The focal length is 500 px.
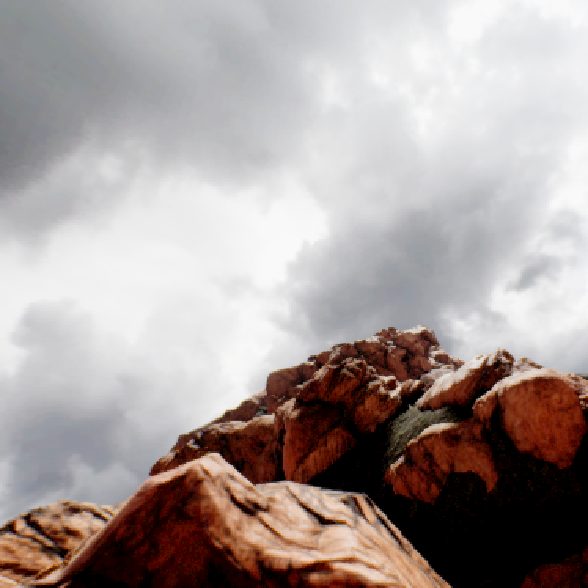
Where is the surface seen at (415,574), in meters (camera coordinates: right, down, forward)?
(3.46, 7.70, 13.78)

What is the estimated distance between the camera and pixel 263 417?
6576cm

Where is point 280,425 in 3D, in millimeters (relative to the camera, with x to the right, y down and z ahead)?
(-791, 14088, 55636)

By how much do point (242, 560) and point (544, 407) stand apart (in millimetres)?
21724

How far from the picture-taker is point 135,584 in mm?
10170

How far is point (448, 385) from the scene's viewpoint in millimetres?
35220

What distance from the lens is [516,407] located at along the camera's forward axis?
27698 millimetres

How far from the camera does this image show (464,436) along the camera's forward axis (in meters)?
30.7

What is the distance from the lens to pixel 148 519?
34.7ft

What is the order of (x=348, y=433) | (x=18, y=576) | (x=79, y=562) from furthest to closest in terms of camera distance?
(x=18, y=576)
(x=348, y=433)
(x=79, y=562)

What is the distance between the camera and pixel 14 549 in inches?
3021

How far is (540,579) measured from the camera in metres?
21.2

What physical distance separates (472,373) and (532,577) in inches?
580

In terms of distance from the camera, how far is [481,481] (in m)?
28.0

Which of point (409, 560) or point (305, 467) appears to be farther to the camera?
point (305, 467)

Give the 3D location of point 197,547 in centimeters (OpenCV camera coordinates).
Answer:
(-170, 485, 1031)

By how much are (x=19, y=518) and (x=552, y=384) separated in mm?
81513

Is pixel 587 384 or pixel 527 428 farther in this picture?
pixel 587 384

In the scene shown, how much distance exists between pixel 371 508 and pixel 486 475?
14.9 m

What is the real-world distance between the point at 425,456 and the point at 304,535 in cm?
2123

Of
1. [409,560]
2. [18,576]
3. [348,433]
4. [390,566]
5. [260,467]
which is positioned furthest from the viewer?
[18,576]

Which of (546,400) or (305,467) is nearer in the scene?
(546,400)

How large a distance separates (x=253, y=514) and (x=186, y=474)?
1.93 meters
